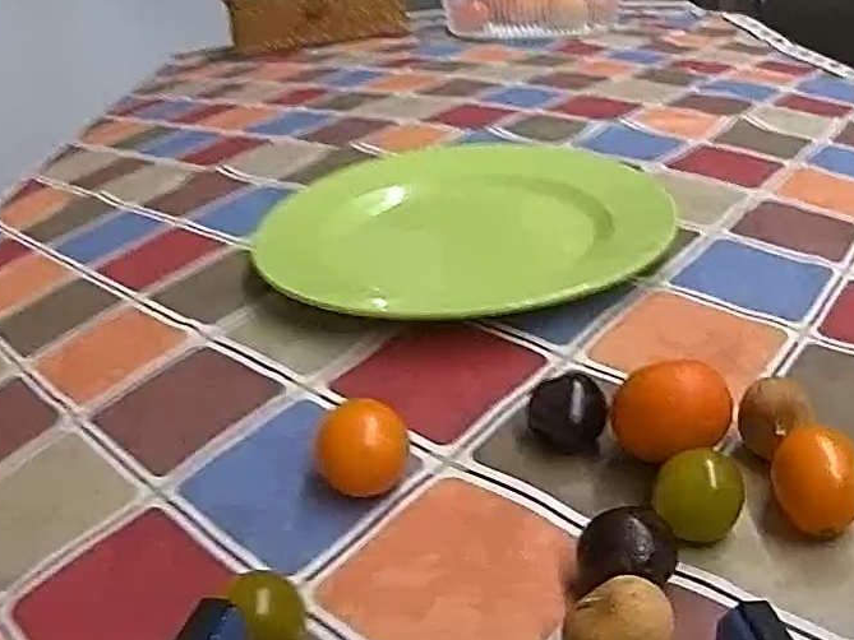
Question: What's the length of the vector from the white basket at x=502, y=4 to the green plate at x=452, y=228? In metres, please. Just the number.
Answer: 0.645

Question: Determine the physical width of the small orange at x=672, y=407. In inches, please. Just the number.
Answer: 1.5

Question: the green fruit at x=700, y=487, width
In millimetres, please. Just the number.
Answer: 27

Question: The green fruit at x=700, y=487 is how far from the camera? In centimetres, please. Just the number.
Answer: 22.0

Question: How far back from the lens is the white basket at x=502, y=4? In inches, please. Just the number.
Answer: 35.6

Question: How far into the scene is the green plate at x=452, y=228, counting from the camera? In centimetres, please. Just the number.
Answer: 41.3

